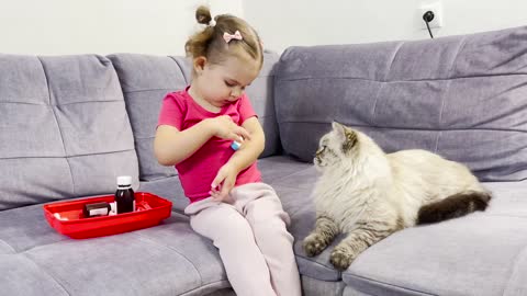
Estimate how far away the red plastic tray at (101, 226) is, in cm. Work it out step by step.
Endpoints: (47, 222), (172, 204)
Actual size: about 36.1 cm
Size in the image = sqrt((172 - 47)^2 + (222 - 204)^2) = 126 px
Focal length: about 490 px
Distance = focal length * actual size / size in the image = 490 * 36.1 / 126 = 140.4 cm
